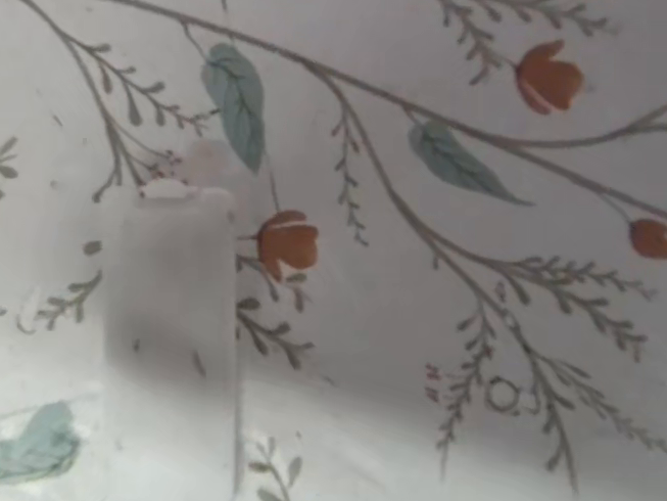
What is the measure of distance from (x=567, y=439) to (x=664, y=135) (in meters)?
0.053

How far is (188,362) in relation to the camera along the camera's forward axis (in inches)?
5.27

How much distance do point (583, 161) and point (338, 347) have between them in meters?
0.053

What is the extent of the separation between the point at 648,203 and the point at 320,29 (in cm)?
6.3

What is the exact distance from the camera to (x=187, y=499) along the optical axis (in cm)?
13.8

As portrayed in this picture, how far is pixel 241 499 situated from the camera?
14.0 centimetres

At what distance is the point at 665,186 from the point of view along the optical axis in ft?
0.452

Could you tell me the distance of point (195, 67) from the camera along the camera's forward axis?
127mm

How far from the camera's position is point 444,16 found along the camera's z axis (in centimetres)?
13.0

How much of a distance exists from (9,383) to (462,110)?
0.101 m

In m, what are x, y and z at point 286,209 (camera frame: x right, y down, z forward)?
(-0.010, -0.008, 0.132)

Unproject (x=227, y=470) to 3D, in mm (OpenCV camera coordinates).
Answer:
(-22, 39, 138)

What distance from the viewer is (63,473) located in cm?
13.6

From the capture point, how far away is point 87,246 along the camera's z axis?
0.426ft

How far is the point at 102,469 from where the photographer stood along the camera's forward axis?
13.6cm

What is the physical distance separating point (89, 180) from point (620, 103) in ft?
0.317

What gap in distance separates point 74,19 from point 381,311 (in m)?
0.079

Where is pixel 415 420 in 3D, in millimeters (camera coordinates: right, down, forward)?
(13, 29, 140)
